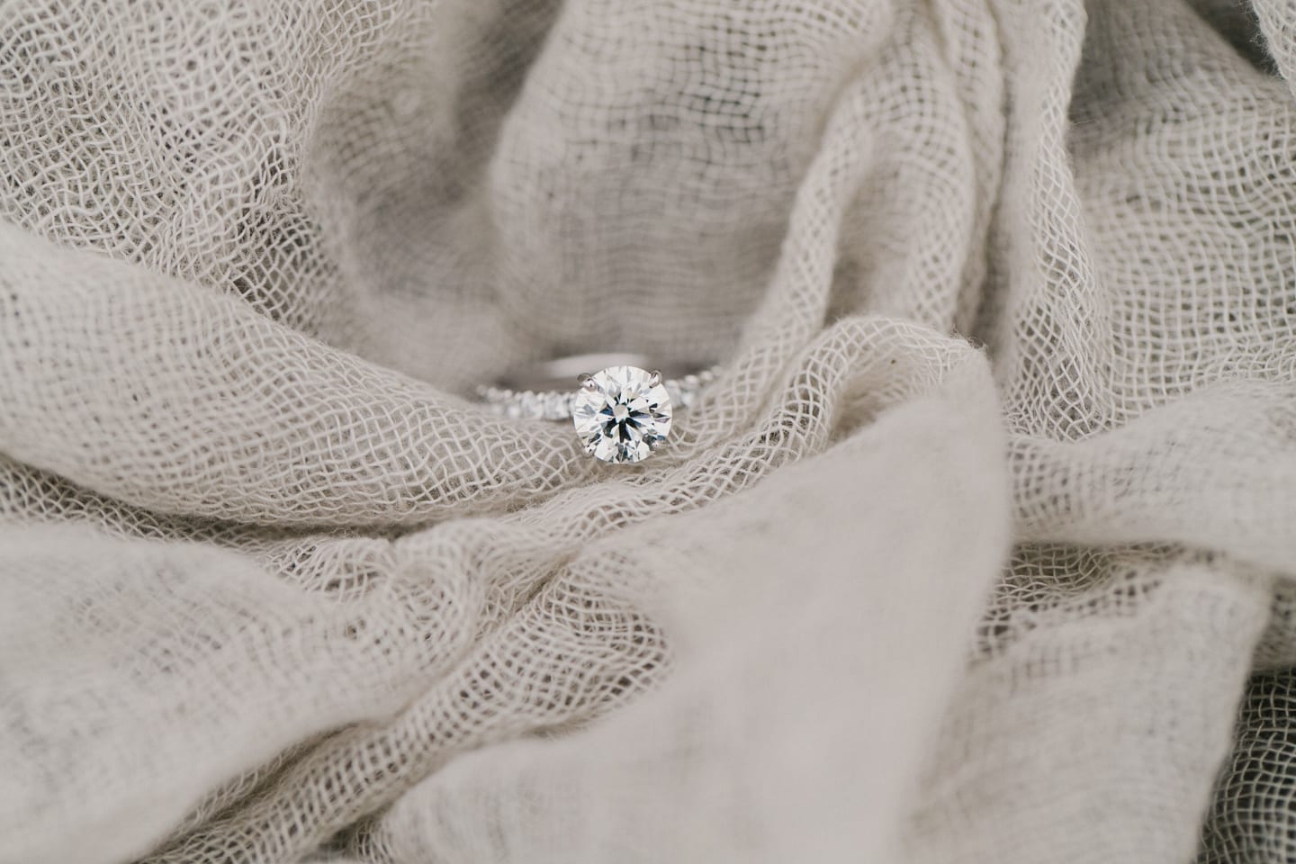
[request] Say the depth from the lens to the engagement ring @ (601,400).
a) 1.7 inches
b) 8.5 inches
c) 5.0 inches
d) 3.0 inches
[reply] c)
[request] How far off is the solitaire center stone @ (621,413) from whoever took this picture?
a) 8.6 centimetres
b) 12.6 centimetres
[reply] b)
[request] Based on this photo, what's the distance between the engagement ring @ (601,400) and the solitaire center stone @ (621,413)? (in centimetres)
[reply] 0.2 centimetres
